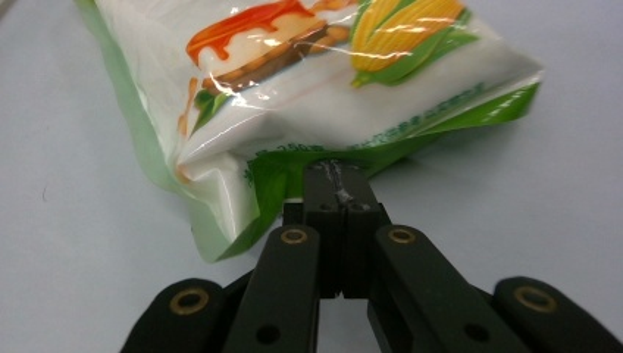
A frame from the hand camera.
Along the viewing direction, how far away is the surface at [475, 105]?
It's roughly 11.0 centimeters from the lens.
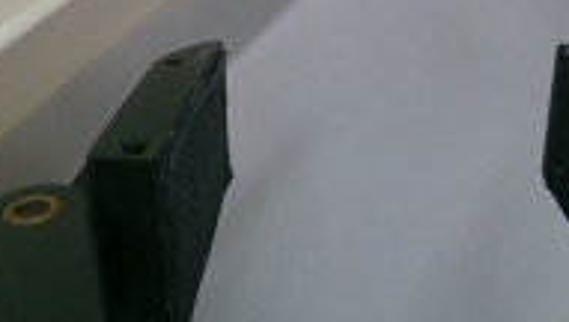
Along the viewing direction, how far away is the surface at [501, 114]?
It's roughly 18.1 centimeters from the lens.
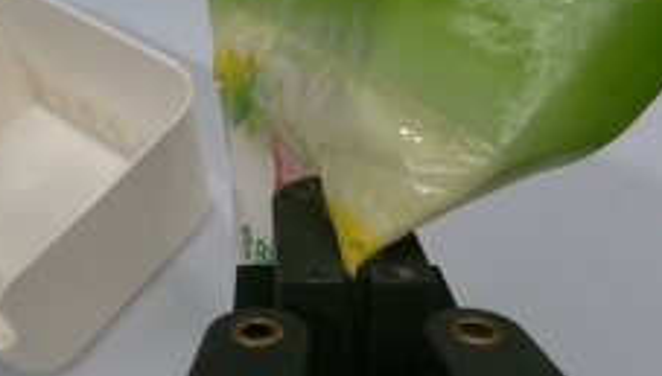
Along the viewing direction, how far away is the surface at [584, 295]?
It's roughly 30.2 centimeters from the lens.
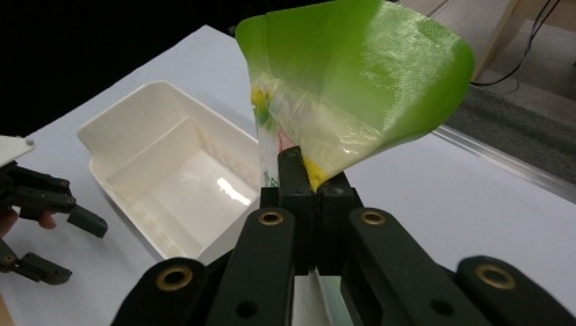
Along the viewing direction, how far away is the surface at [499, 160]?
It's roughly 114.2 centimeters from the lens.
